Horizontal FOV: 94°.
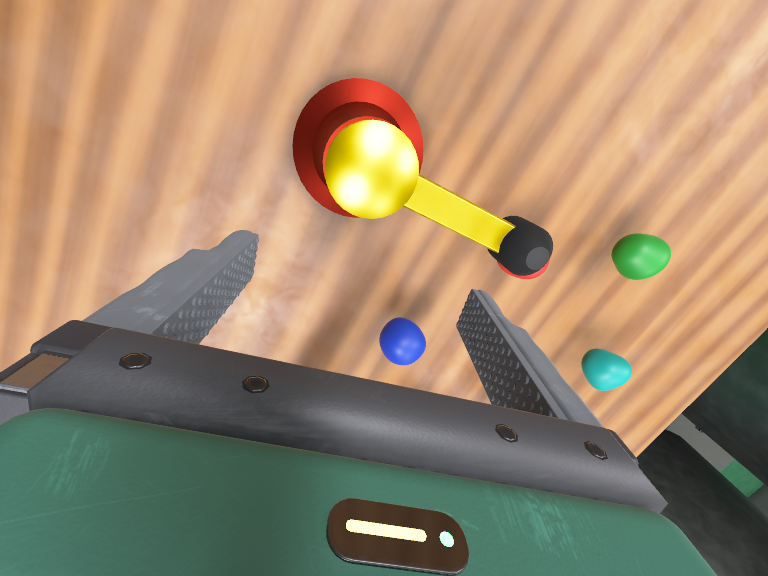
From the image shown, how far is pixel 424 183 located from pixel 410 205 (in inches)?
0.63

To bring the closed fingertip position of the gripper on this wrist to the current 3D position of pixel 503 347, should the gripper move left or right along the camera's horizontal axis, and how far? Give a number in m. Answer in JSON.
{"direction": "right", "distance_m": 0.058}

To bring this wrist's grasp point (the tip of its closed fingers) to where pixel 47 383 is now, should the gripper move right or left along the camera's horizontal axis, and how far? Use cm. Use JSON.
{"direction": "left", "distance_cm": 4.0}

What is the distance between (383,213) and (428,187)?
3.4cm

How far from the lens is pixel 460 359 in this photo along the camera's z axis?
46.3 centimetres

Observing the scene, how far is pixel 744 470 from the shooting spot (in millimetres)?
2172

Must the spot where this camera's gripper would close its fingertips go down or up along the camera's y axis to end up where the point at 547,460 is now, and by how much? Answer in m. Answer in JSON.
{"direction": "down", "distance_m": 0.036}

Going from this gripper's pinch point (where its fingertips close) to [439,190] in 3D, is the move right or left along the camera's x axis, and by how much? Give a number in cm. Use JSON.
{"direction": "right", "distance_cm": 4.6}

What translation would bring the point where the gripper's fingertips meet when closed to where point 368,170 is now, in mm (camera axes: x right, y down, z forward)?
(2, -64, 18)

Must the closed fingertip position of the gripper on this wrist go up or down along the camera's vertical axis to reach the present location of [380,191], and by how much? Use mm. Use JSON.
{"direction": "up", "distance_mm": 54}

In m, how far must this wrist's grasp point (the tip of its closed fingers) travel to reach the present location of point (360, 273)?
0.210

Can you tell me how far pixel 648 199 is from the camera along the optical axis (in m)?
0.399

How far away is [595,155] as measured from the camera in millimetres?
371

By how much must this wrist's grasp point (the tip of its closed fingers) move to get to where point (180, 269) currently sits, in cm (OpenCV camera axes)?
(-5.7, -0.4, -6.7)

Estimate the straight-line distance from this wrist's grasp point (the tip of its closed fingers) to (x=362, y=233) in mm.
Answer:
198

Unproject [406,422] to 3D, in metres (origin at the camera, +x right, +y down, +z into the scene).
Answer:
(0.004, 0.025, 0.067)

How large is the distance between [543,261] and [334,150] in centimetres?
15.0

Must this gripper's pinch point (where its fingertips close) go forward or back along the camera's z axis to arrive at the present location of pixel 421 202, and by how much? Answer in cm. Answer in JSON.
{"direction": "forward", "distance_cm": 4.4}

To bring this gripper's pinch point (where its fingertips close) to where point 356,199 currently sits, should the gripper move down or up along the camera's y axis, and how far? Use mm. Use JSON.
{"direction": "up", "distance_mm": 50}

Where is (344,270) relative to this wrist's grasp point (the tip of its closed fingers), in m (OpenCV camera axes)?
(-0.033, -0.017, 0.206)
